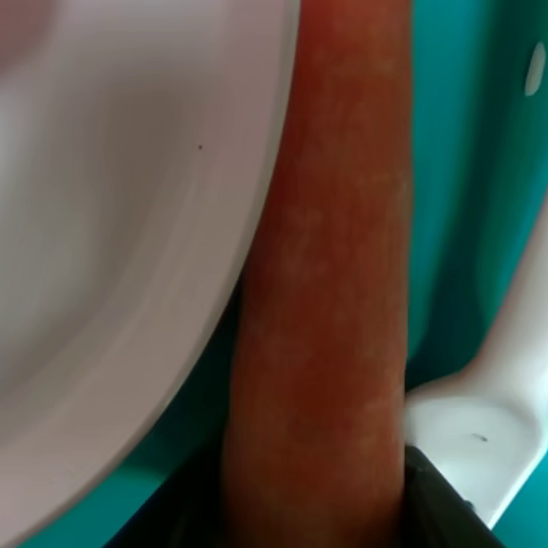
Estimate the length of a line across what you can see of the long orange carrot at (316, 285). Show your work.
Physical span ≈ 2.3 cm
Edge pixels: (244, 283), (405, 288)
Span in pixels = √((405 - 244)² + (288 - 283)²) = 161 px
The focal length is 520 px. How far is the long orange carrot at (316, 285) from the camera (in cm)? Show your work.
Depth = focal length · physical span / span in pixels = 520 · 2.3 / 161 = 7.4 cm
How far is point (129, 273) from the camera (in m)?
0.080
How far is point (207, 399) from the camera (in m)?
0.094
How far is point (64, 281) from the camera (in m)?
0.080
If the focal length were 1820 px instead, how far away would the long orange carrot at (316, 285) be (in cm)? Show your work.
Depth = focal length · physical span / span in pixels = 1820 · 2.3 / 161 = 26.0 cm
